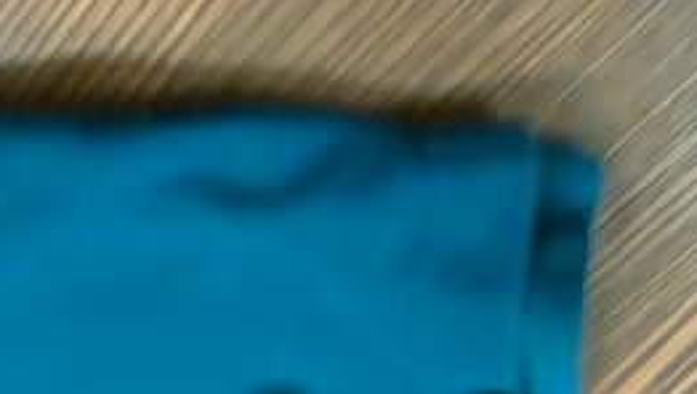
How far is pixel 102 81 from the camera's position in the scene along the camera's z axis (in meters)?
0.184

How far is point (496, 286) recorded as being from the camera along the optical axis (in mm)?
195

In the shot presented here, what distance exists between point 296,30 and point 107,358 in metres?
0.087

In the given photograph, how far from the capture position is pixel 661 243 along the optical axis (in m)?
0.190

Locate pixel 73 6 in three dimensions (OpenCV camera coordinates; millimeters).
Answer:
(-57, -40, 179)

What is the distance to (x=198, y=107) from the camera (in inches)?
7.28

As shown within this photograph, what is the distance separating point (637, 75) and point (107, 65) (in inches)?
4.40

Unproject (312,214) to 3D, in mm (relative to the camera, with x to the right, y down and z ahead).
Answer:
(-7, 3, 191)

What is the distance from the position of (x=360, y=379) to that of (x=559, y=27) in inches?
3.60

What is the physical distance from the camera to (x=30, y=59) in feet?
0.601

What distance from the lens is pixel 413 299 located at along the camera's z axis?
197mm

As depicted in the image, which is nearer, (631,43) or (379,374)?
(631,43)

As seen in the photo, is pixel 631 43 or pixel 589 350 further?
pixel 589 350

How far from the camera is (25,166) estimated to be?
0.191 meters

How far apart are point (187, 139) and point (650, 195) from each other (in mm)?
101

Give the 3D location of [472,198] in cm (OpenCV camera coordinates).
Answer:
(2.7, 0.0, 18.8)

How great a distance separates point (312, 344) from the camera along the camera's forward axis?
0.201 meters

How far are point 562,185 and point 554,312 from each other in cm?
3.0

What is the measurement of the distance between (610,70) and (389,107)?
0.047m

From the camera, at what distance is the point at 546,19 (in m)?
0.175
